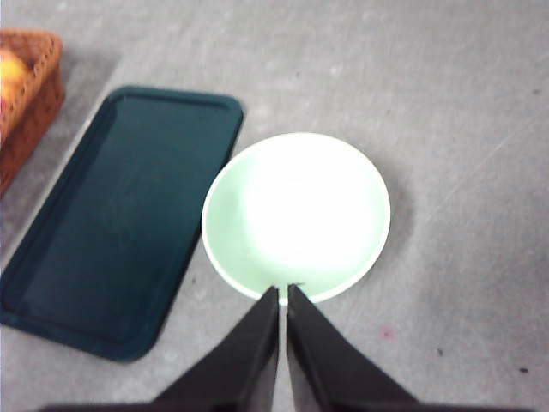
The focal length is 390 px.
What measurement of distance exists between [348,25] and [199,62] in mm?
173

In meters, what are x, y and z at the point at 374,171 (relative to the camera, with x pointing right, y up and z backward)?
(0.068, 0.025, -0.285)

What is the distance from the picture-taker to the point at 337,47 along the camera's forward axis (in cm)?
42.1

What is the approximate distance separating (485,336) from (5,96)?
468 millimetres

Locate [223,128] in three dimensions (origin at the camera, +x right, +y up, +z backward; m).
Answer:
(-0.059, 0.077, -0.390)

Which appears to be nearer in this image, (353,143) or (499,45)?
(353,143)

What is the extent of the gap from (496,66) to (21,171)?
0.492 metres

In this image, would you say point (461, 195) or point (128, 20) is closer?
point (461, 195)

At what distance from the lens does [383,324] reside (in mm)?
287

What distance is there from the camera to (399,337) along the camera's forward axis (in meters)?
0.281

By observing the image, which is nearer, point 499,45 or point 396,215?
point 396,215

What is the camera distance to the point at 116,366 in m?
0.303

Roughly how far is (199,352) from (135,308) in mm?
66

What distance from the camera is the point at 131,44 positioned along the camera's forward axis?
1.568 ft

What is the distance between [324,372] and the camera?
7.6 centimetres

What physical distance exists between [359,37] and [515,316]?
0.310m

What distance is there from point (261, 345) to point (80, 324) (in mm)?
290

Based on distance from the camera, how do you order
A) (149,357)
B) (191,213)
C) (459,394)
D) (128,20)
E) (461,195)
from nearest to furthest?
(459,394), (149,357), (461,195), (191,213), (128,20)

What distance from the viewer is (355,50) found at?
1.361ft

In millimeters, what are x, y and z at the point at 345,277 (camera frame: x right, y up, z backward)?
(43, -50, -265)

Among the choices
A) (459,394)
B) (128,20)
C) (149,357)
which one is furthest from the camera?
(128,20)

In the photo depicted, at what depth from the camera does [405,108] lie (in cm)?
37.1

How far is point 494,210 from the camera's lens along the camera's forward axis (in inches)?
12.29
